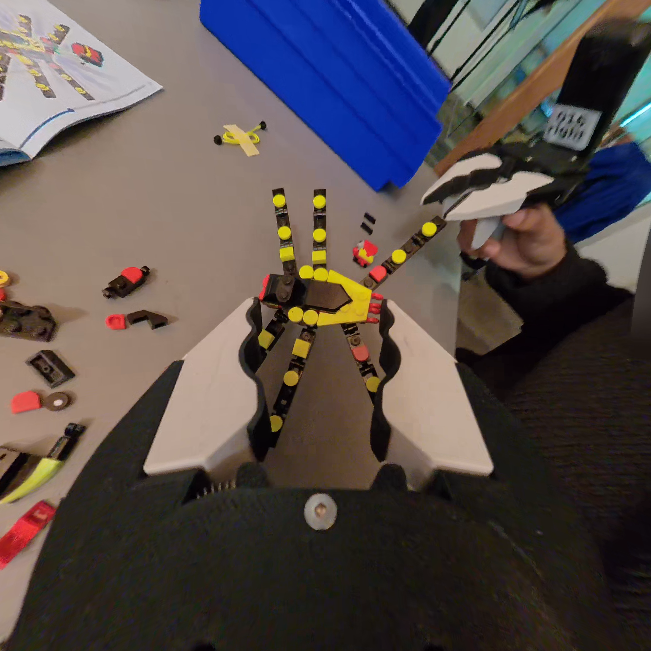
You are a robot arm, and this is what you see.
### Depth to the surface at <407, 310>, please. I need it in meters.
0.299m.

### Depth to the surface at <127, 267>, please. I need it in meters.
0.159m.

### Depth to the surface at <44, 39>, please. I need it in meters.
0.184m.

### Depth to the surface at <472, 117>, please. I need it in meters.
4.372m.

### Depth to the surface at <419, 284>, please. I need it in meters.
0.333m.

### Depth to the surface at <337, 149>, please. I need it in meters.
0.341m.

